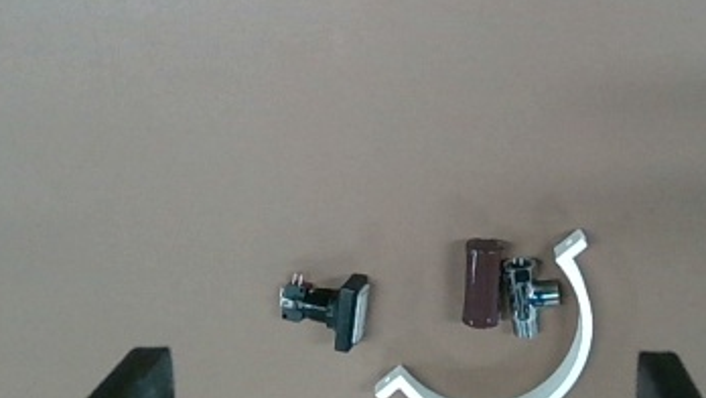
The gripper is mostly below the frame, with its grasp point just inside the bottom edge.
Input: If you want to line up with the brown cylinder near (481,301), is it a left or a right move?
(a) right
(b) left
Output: (a)
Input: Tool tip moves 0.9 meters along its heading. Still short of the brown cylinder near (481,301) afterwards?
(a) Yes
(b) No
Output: (b)
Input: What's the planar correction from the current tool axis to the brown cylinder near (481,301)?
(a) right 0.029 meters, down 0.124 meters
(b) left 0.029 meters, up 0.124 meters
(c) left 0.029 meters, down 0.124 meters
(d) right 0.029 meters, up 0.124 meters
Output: (a)
